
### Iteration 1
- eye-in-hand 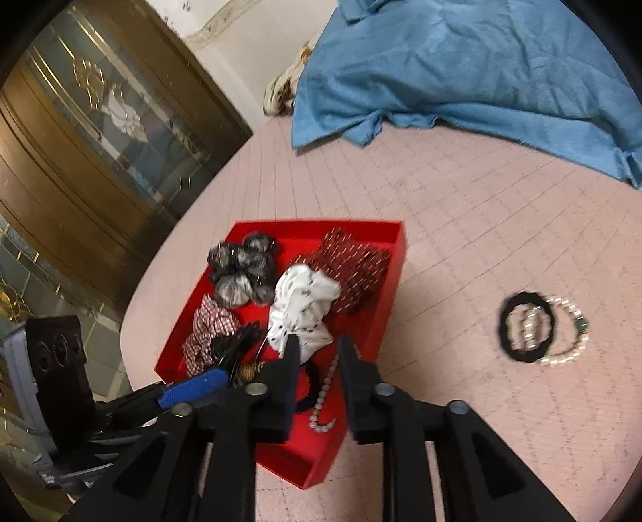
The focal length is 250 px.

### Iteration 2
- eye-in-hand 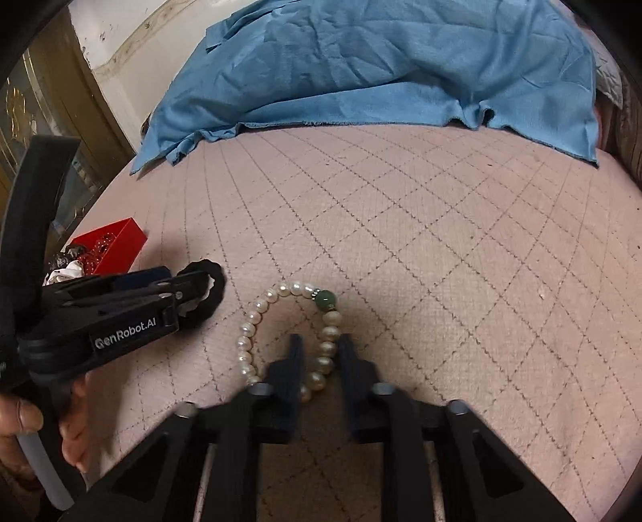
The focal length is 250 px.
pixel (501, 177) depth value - 16.9 cm
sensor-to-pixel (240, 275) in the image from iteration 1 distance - 26.5 cm
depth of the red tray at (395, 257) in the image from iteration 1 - 20.3 cm
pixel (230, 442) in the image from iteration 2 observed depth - 5.1 cm
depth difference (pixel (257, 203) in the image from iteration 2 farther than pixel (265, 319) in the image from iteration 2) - 7.4 cm
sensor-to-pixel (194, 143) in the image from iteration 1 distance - 84.0 cm
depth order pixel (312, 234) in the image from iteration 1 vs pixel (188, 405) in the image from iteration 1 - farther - pixel (312, 234) in the image from iteration 1
